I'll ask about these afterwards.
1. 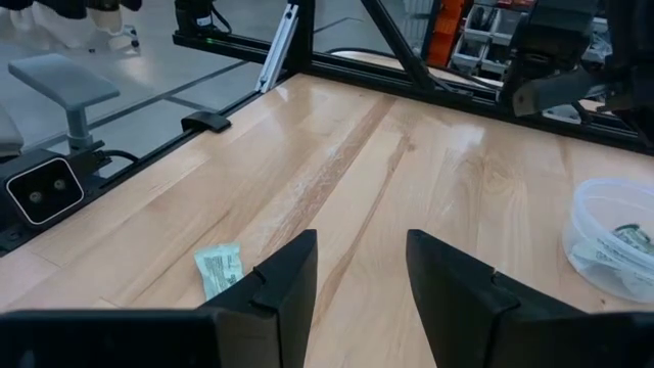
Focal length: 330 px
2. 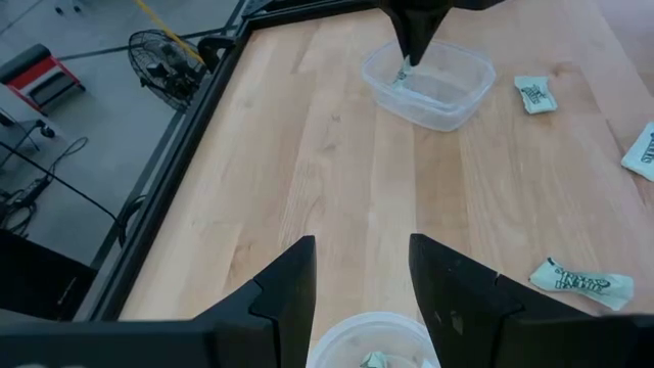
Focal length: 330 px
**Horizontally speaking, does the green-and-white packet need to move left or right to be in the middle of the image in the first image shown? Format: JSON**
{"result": "right"}

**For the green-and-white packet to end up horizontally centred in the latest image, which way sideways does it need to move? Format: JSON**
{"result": "left"}

